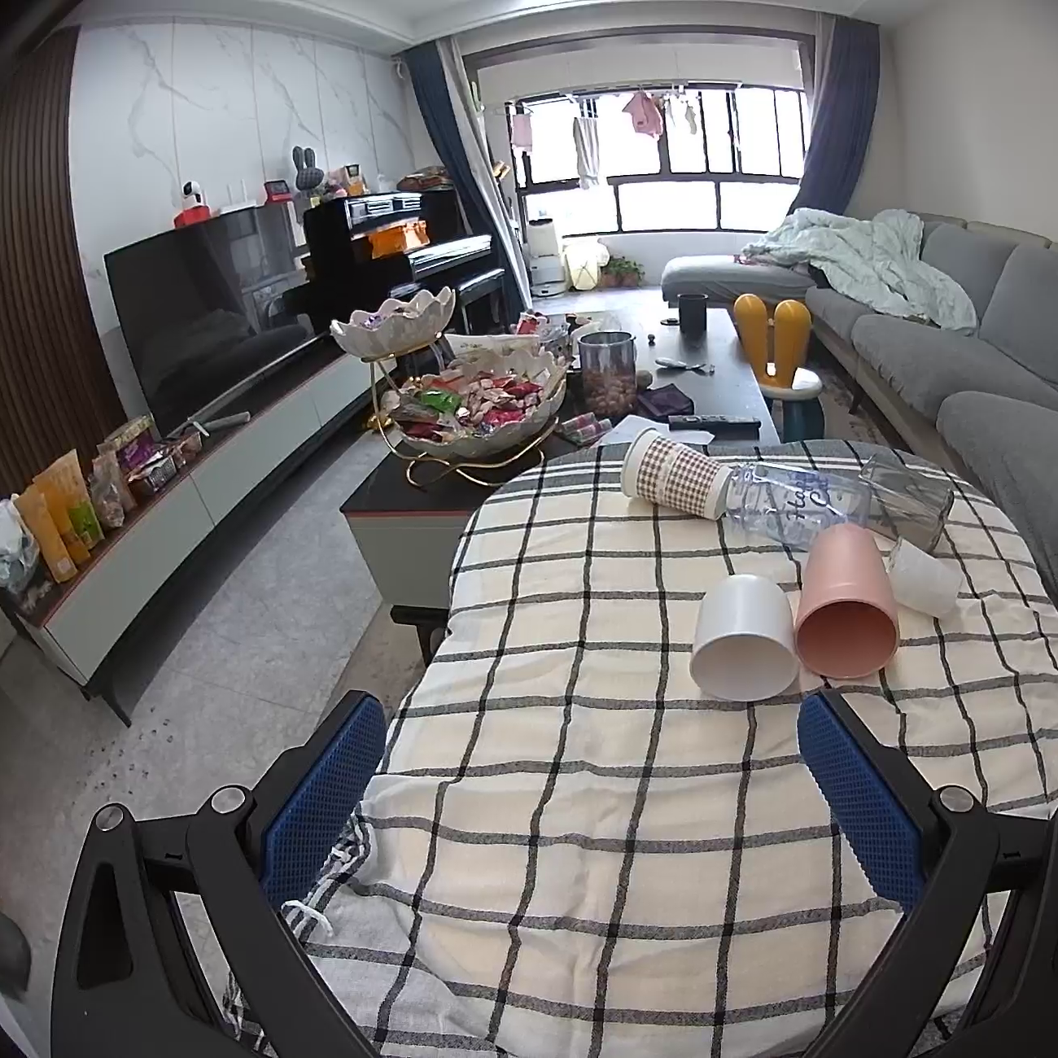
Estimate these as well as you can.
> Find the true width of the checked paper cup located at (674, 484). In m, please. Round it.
0.06
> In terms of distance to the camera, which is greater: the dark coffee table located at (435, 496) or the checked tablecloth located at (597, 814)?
dark coffee table
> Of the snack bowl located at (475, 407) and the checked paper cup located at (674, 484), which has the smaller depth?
checked paper cup
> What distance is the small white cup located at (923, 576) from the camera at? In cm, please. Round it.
32
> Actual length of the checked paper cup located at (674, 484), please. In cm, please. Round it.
10
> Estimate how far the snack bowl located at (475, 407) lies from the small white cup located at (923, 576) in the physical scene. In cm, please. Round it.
64
